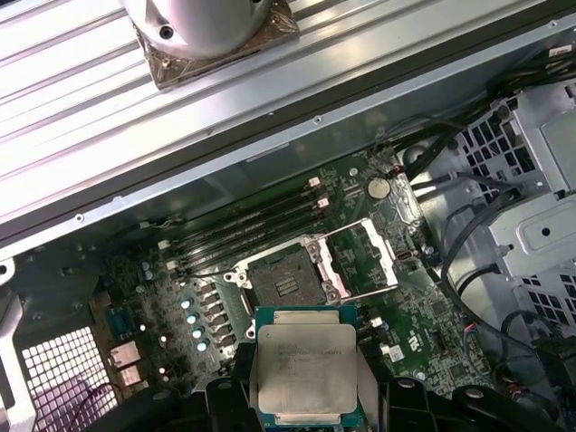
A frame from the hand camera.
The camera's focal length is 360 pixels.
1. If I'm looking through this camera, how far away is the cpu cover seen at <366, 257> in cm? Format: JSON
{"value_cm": 33.3}
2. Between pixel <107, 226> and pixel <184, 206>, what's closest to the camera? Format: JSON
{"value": "pixel <107, 226>"}
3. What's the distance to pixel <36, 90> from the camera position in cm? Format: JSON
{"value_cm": 37.2}
